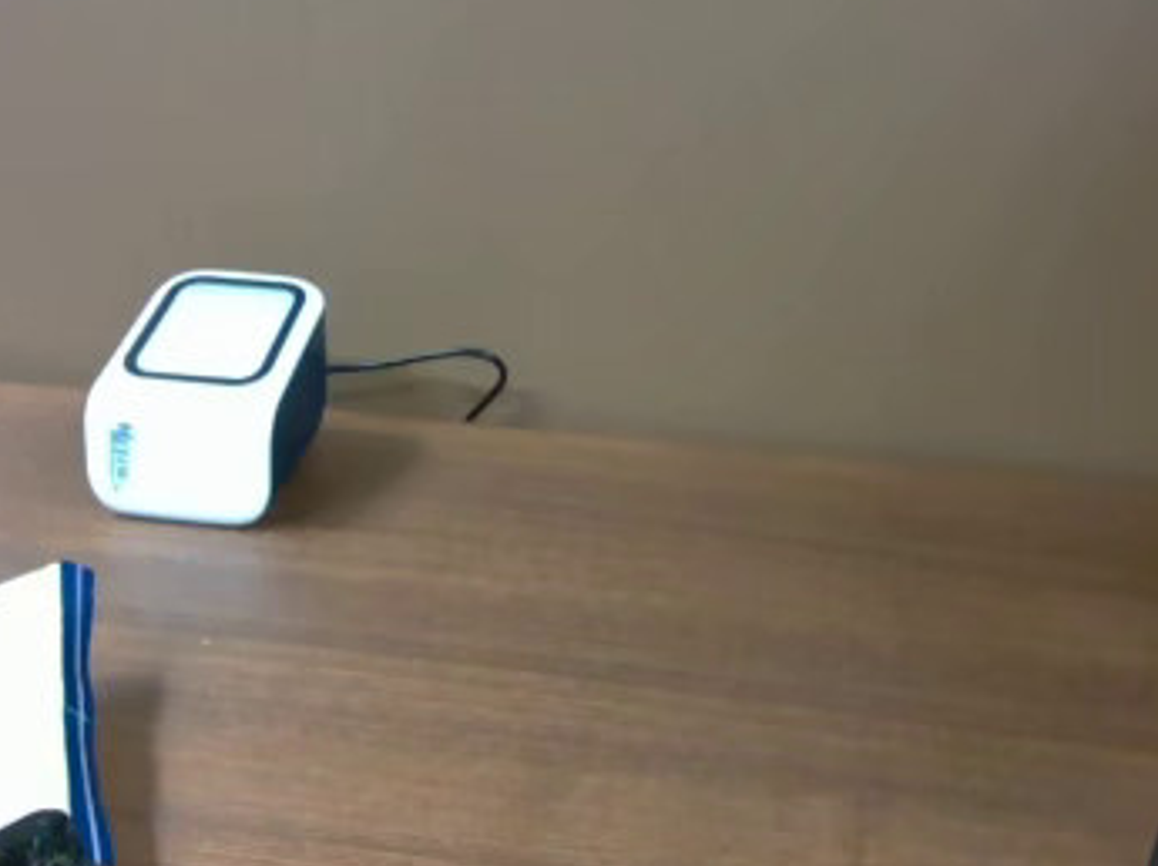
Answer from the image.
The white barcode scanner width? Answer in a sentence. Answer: A gripper closing on the white barcode scanner needs an opening of about 10.3 cm.
